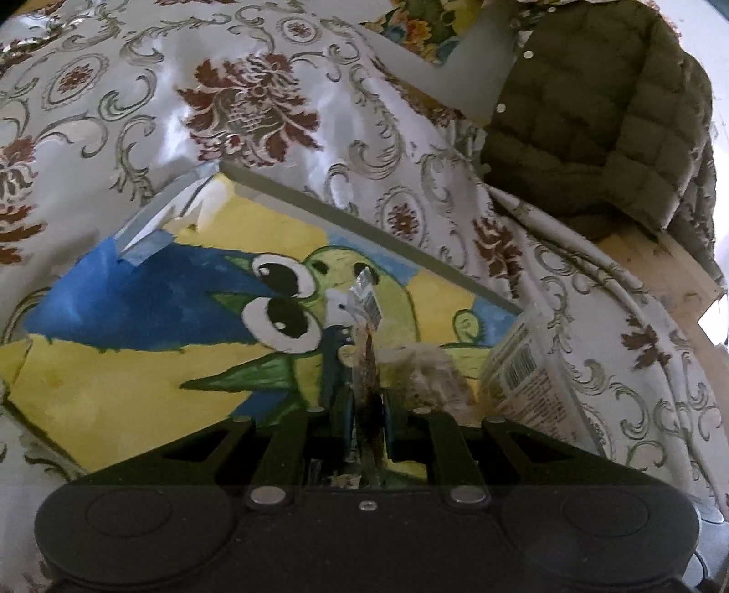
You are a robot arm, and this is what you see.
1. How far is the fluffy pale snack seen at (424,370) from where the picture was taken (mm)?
Relative to the camera, the fluffy pale snack seen at (424,370) sits at a depth of 212 mm.
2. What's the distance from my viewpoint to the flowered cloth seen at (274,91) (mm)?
The estimated depth of the flowered cloth seen at (274,91) from the camera is 297 mm.
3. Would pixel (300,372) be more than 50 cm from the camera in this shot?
No.
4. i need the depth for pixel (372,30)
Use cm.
Looking through the camera, pixel (372,30) is about 60.7 cm away.
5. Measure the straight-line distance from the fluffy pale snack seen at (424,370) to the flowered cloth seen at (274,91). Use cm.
The actual distance between the fluffy pale snack seen at (424,370) and the flowered cloth seen at (274,91) is close to 31.6 cm.
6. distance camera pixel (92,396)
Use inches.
Along the camera's viewing axis, pixel (92,396) is 4.6 in out.
